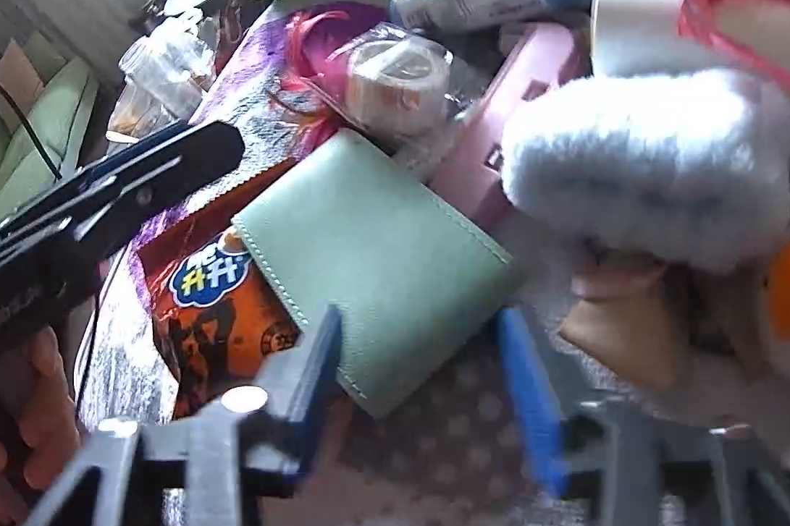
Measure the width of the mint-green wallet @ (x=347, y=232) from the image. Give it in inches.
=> 2.4 in
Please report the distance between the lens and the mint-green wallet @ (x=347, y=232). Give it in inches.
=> 5.8 in
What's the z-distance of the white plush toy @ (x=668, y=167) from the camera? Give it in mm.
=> 94 mm
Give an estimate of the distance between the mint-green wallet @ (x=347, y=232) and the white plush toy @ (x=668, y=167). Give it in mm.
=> 101 mm
